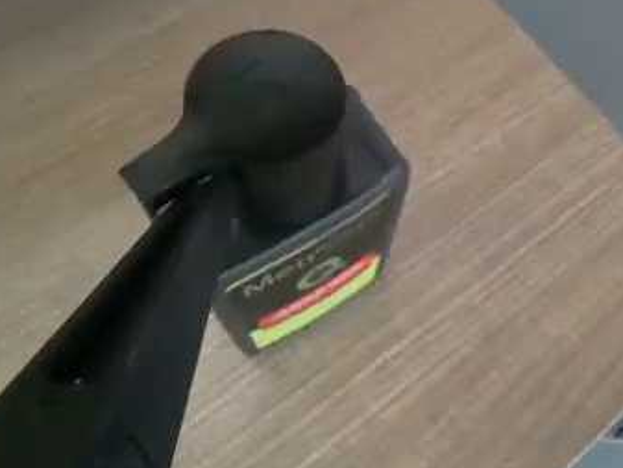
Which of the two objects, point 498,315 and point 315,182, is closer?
point 315,182

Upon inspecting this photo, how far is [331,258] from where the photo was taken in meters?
0.176

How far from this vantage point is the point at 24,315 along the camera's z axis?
24.4cm

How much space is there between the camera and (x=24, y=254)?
25.2cm

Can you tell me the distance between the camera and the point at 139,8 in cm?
29.5

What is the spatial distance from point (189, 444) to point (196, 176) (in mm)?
140

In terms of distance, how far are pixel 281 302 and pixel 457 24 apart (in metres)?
0.184

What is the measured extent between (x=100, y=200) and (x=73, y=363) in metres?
0.188

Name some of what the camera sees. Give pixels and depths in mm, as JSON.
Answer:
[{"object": "black bottle", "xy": [291, 197], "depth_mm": 131}]

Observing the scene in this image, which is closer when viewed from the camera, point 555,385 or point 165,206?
point 165,206

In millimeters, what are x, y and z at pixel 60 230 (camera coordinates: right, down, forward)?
(-96, -2, 257)

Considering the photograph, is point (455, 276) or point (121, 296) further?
point (455, 276)

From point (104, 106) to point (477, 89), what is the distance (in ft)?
0.549

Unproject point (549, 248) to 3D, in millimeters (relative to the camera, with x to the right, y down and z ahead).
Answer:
(106, 7, 255)

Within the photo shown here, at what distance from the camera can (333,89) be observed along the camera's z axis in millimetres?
120

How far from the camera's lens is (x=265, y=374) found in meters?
0.235

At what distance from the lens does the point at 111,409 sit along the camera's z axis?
0.253ft

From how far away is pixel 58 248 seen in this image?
0.254 meters
